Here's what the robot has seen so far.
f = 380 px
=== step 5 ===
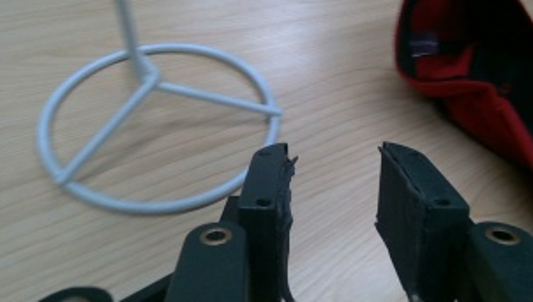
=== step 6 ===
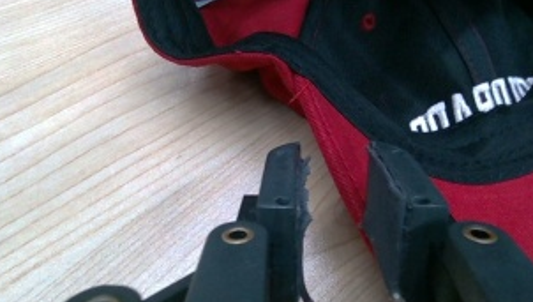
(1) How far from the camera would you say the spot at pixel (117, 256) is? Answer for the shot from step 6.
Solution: 0.133 metres.
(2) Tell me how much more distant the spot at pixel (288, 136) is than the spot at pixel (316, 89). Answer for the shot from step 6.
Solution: 0.048 metres.
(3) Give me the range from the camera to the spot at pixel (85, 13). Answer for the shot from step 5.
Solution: 0.305 metres.
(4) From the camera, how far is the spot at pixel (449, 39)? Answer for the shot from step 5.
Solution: 0.287 metres.
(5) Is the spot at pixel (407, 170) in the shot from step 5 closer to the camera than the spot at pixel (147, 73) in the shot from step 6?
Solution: Yes.
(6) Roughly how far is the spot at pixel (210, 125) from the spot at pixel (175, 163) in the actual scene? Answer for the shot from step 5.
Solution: 0.034 metres.
